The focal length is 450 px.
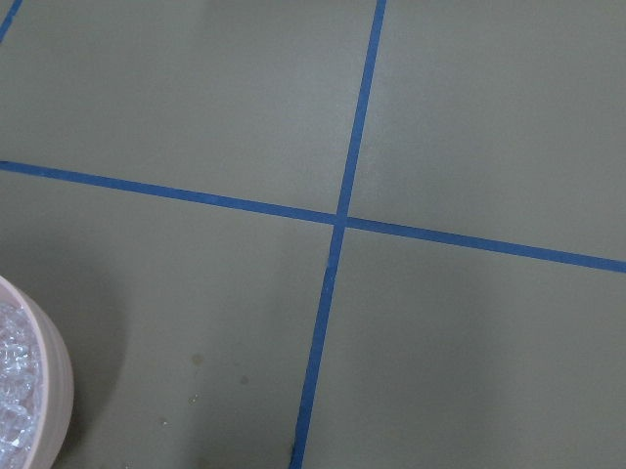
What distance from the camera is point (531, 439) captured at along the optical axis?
0.349 m

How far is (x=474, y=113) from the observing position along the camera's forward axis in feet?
1.453

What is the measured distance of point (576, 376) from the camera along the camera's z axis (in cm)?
36.3

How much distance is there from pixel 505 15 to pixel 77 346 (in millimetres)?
529

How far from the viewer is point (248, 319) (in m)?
0.385

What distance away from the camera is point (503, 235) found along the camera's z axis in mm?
402

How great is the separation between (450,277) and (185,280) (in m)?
0.231

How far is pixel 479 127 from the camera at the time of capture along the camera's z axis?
0.438 meters

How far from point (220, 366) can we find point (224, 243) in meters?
0.106

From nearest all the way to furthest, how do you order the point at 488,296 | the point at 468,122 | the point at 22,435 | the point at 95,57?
1. the point at 22,435
2. the point at 488,296
3. the point at 468,122
4. the point at 95,57

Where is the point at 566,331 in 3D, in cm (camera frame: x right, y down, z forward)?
(20.9, 8.2, 37.4)

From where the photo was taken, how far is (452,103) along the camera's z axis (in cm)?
44.7

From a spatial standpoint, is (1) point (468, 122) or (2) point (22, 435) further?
(1) point (468, 122)

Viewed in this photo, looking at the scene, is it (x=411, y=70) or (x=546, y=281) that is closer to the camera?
(x=546, y=281)

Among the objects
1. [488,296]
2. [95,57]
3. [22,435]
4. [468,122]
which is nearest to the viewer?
[22,435]

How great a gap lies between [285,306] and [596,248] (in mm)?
277

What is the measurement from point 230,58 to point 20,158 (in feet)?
0.756

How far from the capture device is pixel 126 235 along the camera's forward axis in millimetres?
412

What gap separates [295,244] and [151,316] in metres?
0.138

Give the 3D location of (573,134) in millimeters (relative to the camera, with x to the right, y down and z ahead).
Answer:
(249, -95, 433)

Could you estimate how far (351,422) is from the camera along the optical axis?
35.7 centimetres

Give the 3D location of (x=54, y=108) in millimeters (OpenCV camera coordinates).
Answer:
(-264, -126, 458)

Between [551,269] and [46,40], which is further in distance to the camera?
[46,40]
